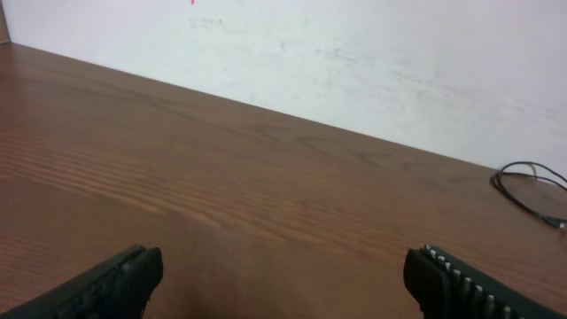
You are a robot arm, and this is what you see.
* **the point at (x=58, y=26) distance from viewpoint:** 546 millimeters
* **nearest pick (the point at (x=117, y=153), the point at (x=267, y=287)):** the point at (x=267, y=287)
* **camera depth of the point at (x=521, y=39):** 524 millimeters
* **distant one of the point at (x=109, y=94), the point at (x=350, y=245):** the point at (x=109, y=94)
* **the point at (x=34, y=146) camera distance:** 345 millimeters
* **Distance (the point at (x=350, y=245), the point at (x=34, y=146)):** 400 millimeters
* **range the point at (x=117, y=153) to the point at (x=109, y=94):** 183 millimeters
